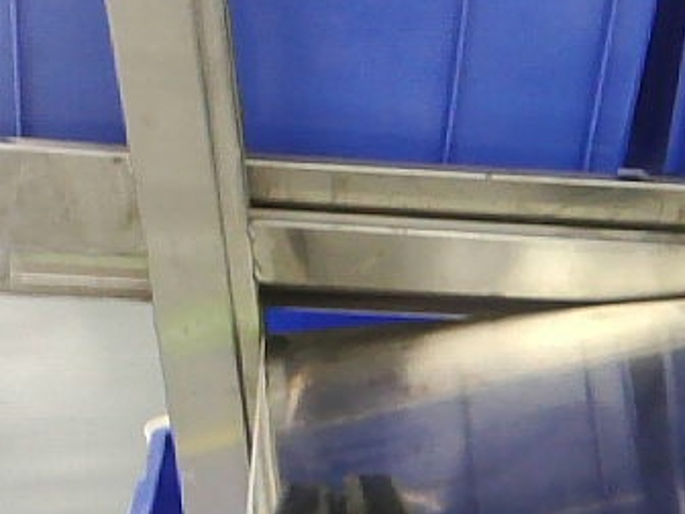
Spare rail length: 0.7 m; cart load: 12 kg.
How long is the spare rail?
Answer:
0.7 m
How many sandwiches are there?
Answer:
None
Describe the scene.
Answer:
A metal frame with an upright bar and horizontal rails fills much of the view. Large blue surfaces are behind it at the top, and a shiny, reflective metal surface is at the lower right. A small part of something blue with a whitish top shows at the lower left.
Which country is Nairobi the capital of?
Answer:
Nairobi is the capital of Kenya.
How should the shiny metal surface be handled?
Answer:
Gently, to avoid scratching it.
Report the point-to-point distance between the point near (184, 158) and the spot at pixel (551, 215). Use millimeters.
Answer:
Approximately 238 mm.
